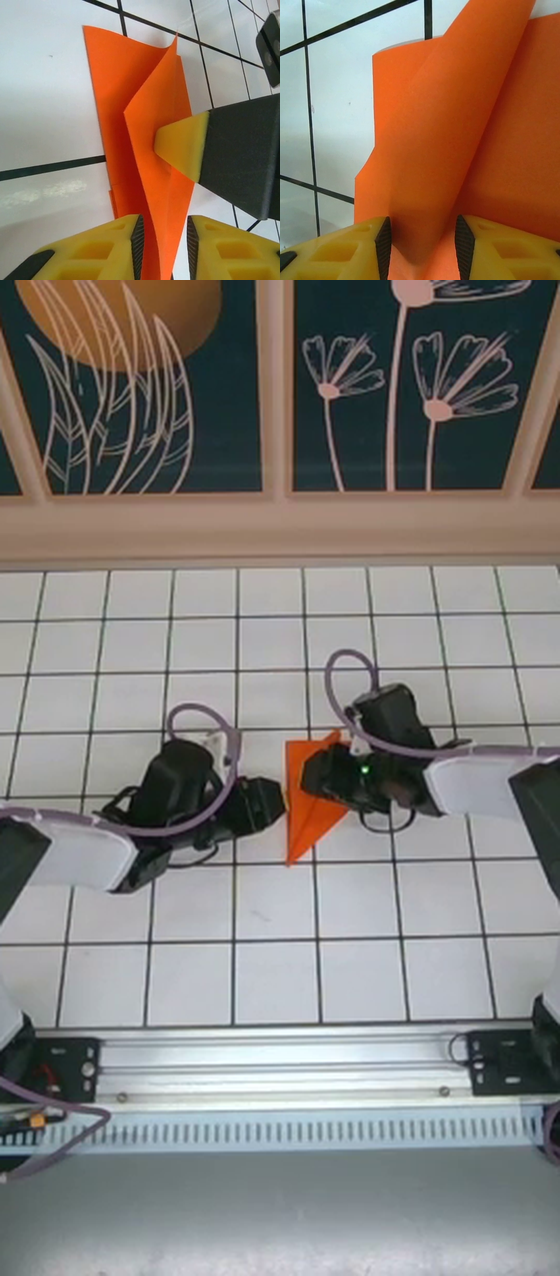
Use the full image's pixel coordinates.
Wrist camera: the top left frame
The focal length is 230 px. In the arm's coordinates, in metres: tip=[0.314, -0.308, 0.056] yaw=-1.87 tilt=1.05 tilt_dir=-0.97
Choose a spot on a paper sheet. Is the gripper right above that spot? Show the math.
Paper sheet: pixel (140, 105)
Where the gripper would land: (101, 221)
Gap right in the image ≈ 0.011 m
Gap up in the image ≈ 0.067 m
Image right, in the arm's axes = (cos(yaw), sin(yaw)) = (cos(-1.87), sin(-1.87)) = (-0.295, -0.956)
Image up, in the arm's axes = (-sin(yaw), cos(yaw)) = (0.956, -0.295)
Move = gap right · image right + gap up · image up = 0.011 · (-0.295, -0.956) + 0.067 · (0.956, -0.295) = (0.061, -0.030) m
New position = tip + move = (0.314, -0.308) + (0.061, -0.030) = (0.375, -0.338) m
Length of the move = √(0.061² + (-0.030)²) = 0.068 m
Lined up (within 0.02 m)? 0.068 ≥ 0.02, so no
